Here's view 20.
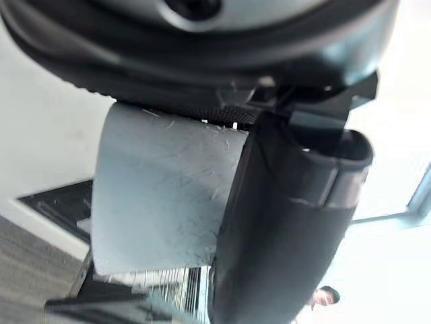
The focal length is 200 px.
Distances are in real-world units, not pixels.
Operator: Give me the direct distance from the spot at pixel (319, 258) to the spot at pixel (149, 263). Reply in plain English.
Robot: 7.0 cm
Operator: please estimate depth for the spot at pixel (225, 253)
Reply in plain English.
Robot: That's 7.5 cm.
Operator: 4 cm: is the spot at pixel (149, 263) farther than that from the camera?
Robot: Yes
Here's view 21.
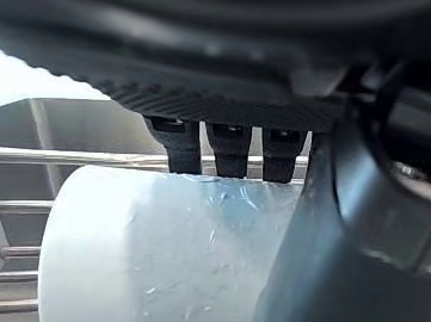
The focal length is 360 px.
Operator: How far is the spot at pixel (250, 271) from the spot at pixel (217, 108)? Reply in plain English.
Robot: Somewhere around 4.7 cm.
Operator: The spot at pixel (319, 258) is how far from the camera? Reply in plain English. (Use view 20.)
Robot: 5.8 cm or so.
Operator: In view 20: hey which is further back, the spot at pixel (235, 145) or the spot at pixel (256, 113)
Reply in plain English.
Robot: It's the spot at pixel (235, 145).
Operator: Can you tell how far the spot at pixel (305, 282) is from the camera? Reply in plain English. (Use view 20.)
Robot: The camera is 6.2 cm from the spot at pixel (305, 282).
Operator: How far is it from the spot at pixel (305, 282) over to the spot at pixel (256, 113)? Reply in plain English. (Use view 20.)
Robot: ~5.5 cm
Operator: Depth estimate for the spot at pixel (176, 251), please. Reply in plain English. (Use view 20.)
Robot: Looks like 9.0 cm.
